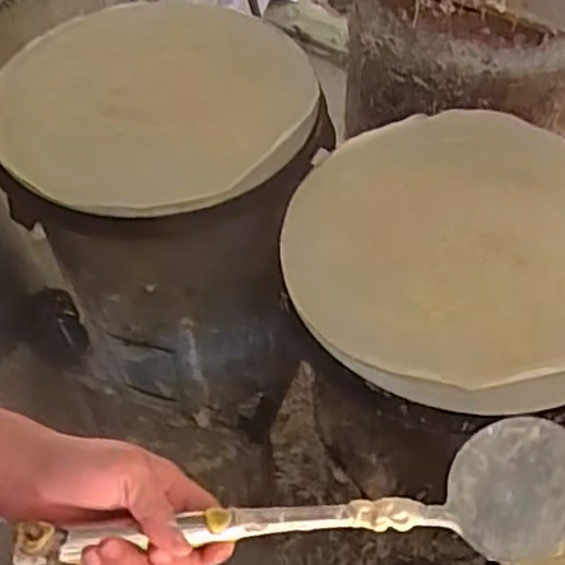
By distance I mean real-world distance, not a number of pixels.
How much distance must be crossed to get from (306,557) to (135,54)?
89.9cm

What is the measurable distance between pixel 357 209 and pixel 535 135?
9.21 inches

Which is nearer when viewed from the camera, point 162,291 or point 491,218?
point 491,218

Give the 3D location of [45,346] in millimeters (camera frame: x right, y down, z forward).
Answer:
(-397, 107, 1307)

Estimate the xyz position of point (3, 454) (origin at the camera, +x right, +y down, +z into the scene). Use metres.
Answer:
(-0.150, 0.093, 0.420)

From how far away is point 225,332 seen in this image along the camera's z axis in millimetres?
1089

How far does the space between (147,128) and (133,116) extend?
23 millimetres

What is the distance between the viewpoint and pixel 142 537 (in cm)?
42.5

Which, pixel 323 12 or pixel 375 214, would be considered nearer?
pixel 375 214

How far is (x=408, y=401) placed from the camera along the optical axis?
27.54 inches

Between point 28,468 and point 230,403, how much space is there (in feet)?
2.708

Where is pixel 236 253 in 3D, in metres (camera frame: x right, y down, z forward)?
(-0.056, -0.036, 0.944)

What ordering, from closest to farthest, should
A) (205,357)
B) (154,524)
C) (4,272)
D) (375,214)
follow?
1. (154,524)
2. (375,214)
3. (205,357)
4. (4,272)

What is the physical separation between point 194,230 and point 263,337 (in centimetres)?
33.6

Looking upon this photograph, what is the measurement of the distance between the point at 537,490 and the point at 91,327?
0.795m

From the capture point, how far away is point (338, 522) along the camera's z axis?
46.3cm

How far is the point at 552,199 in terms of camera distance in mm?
844

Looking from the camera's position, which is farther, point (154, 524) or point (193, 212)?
point (193, 212)

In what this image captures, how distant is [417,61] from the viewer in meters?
1.009

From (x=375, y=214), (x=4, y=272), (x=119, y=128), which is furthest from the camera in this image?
(x=4, y=272)

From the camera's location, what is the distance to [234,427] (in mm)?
1270

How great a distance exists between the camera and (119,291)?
39.64 inches

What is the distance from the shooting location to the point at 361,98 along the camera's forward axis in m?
1.171
